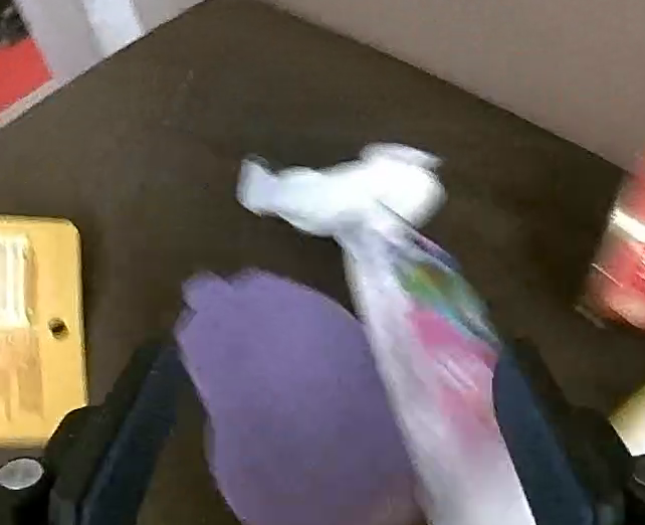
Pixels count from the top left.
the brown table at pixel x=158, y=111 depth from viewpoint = 36.7 cm.
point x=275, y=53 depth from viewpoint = 38.1 cm.
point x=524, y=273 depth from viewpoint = 23.8 cm.
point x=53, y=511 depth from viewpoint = 7.2 cm.
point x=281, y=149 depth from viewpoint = 31.9 cm.
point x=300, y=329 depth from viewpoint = 20.4 cm.
